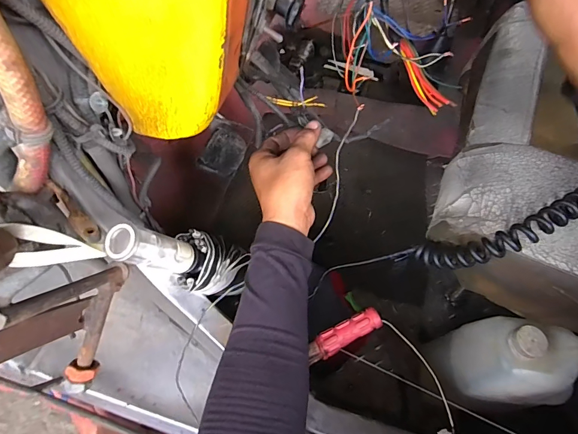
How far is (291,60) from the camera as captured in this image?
99.1 centimetres

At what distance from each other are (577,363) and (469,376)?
111 mm

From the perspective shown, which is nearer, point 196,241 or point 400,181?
point 196,241

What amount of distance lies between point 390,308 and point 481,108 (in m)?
0.357

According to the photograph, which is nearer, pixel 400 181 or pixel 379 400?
pixel 379 400

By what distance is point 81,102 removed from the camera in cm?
30.0

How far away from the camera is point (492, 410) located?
0.527 metres

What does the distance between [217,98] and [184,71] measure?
0.027 m

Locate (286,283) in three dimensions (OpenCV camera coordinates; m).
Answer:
(-0.001, 0.061, 0.337)

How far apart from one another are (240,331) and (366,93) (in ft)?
2.930

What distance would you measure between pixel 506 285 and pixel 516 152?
0.139 meters

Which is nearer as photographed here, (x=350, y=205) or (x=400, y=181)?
(x=350, y=205)

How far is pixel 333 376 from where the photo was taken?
576 mm

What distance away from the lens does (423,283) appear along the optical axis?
655mm

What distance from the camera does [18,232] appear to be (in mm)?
260

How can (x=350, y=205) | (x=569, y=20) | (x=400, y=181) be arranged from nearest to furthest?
(x=569, y=20) < (x=350, y=205) < (x=400, y=181)

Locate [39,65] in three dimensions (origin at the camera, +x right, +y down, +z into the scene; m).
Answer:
(-0.177, -0.109, 0.277)

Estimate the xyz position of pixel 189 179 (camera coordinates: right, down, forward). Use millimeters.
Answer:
(-191, -73, 725)

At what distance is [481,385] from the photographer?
0.396 m

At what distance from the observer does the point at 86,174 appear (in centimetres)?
31.3

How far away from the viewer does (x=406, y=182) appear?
32.74 inches

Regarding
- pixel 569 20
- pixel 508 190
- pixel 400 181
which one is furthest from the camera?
pixel 400 181

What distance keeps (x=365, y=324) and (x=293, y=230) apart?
0.403 feet
